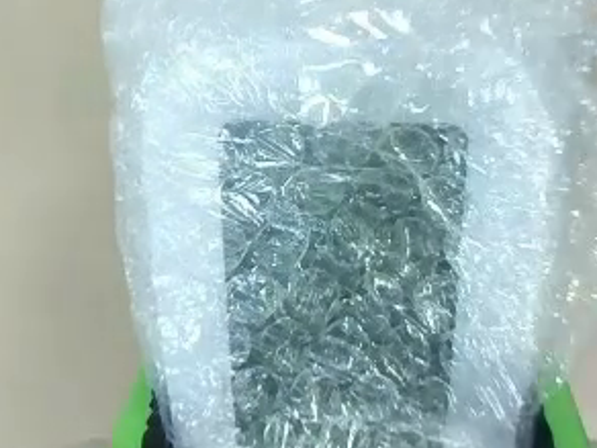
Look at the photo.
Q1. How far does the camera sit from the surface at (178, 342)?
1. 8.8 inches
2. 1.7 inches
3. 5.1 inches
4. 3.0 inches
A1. 3. 5.1 inches

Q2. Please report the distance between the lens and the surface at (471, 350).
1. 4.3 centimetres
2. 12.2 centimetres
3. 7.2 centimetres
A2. 2. 12.2 centimetres

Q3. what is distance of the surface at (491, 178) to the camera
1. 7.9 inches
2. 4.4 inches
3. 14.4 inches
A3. 2. 4.4 inches

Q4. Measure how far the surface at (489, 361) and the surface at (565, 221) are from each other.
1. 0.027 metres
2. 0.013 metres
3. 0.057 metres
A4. 1. 0.027 metres

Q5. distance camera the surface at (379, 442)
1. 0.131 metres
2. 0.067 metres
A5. 1. 0.131 metres

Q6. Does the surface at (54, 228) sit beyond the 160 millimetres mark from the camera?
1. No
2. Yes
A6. 2. Yes

